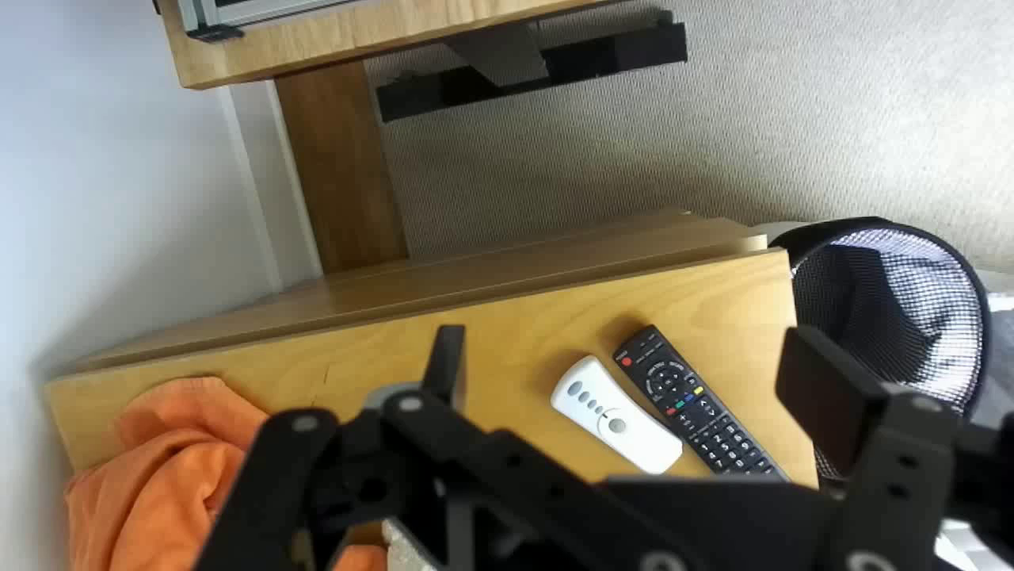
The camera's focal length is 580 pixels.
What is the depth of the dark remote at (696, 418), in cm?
52.7
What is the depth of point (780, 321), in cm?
53.3
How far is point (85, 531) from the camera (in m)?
0.593
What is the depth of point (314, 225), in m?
1.332
